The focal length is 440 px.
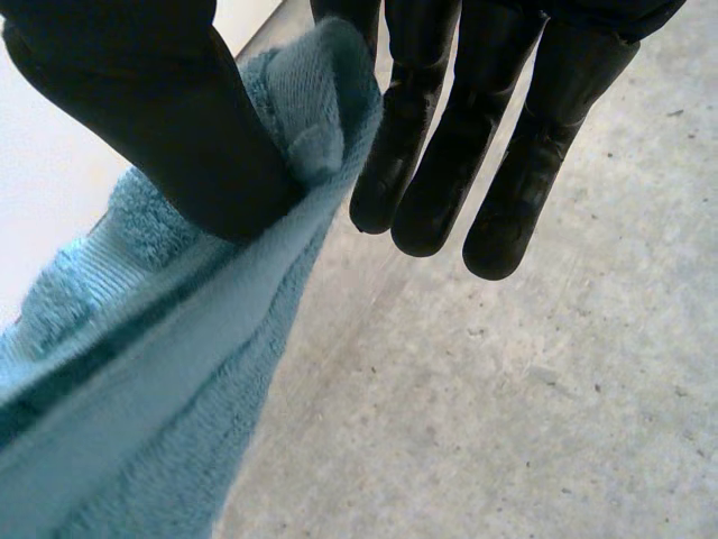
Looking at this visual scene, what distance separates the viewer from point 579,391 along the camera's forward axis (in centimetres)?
65.4

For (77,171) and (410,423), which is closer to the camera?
(410,423)

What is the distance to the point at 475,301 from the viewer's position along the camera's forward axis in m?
0.726

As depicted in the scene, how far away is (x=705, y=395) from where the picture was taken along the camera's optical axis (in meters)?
0.620

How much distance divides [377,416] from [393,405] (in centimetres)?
3.0

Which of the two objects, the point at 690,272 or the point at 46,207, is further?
the point at 46,207

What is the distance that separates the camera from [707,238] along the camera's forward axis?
68.5 cm

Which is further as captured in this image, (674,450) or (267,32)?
(267,32)

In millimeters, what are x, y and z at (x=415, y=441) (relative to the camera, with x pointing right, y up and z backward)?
(93, -270, -678)

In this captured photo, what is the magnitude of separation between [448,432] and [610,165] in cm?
52.6

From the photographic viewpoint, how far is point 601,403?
0.643 metres

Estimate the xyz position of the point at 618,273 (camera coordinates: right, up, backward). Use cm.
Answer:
(41.8, -1.2, -69.5)

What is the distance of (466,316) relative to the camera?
0.722m

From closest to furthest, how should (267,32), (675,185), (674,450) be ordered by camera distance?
(674,450)
(675,185)
(267,32)

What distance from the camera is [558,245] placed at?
72.8 centimetres

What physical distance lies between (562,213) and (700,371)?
303mm

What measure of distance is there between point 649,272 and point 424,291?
35.0cm

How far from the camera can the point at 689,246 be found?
2.251 feet

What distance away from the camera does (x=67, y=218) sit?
33.77 inches

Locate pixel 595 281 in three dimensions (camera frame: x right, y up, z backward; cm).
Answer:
(38.2, -2.5, -69.9)

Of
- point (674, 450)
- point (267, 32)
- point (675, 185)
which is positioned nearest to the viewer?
point (674, 450)

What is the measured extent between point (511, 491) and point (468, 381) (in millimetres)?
163

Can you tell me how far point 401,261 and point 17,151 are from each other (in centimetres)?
67.2
